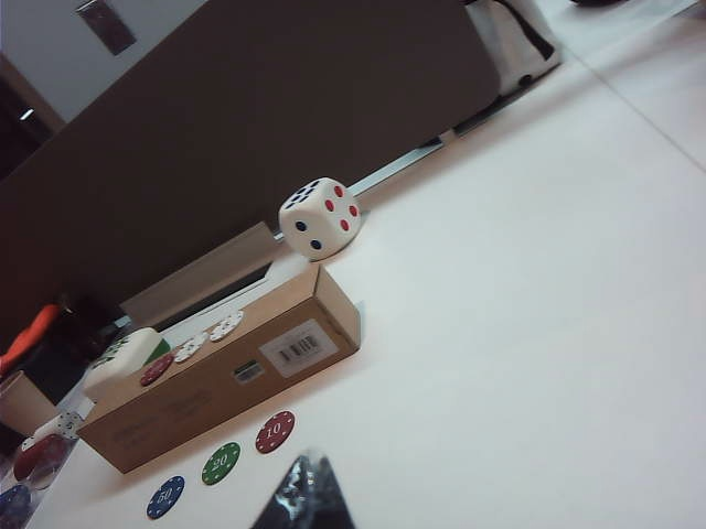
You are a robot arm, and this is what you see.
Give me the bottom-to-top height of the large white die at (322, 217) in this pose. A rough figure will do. Approximately 0.08 m.
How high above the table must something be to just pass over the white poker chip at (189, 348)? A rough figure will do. Approximately 0.07 m.
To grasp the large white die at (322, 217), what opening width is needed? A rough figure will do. Approximately 0.11 m.
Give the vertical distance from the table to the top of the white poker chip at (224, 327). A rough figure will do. Approximately 0.07 m.
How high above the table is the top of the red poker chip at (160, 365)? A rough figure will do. Approximately 0.07 m.
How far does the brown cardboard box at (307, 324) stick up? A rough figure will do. Approximately 0.07 m.
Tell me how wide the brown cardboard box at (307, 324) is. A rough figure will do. Approximately 0.07 m.
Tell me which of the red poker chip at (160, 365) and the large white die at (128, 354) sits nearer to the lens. The red poker chip.
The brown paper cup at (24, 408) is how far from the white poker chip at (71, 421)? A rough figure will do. Approximately 0.14 m.
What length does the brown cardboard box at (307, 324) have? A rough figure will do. Approximately 0.29 m.
